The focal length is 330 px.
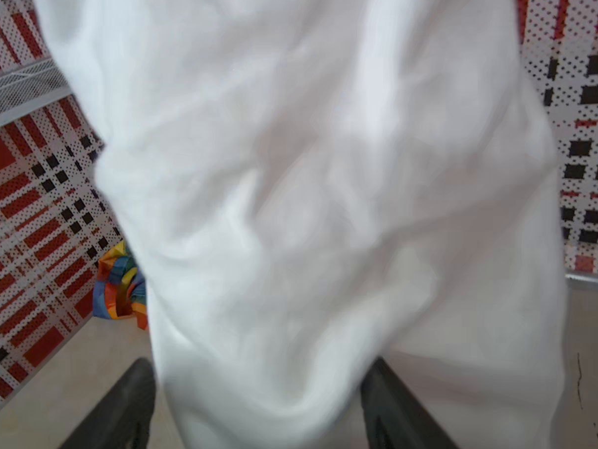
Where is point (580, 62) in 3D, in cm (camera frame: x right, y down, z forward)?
(31.3, -17.3, 39.8)

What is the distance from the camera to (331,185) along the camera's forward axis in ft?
0.24

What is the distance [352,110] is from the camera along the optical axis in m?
0.07

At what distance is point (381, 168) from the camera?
0.244 ft

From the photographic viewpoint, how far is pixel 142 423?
0.288ft

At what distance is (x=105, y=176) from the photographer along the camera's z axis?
0.07m

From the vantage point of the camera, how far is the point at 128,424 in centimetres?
8.2

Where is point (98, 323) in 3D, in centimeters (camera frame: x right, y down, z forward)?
(-39.8, 18.2, 63.4)

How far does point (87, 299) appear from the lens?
0.72m

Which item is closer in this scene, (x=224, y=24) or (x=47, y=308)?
(x=224, y=24)

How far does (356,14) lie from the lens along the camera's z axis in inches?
2.61

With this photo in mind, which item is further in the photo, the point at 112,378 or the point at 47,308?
the point at 47,308

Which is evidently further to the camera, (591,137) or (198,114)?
(591,137)

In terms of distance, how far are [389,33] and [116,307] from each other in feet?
2.23

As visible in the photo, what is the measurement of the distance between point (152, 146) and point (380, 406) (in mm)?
75

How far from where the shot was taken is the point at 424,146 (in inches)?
2.99

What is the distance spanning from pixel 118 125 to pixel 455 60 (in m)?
0.07

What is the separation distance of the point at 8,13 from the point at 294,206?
0.76 meters

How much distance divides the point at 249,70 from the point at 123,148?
3.1 centimetres

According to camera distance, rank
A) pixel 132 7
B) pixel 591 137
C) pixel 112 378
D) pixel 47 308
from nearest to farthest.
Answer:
1. pixel 132 7
2. pixel 591 137
3. pixel 112 378
4. pixel 47 308

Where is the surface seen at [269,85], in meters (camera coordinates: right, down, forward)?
(-0.006, -0.026, 0.064)

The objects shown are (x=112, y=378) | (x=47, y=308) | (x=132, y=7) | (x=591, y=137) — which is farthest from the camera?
(x=47, y=308)

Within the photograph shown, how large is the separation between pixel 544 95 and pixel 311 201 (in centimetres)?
48.8
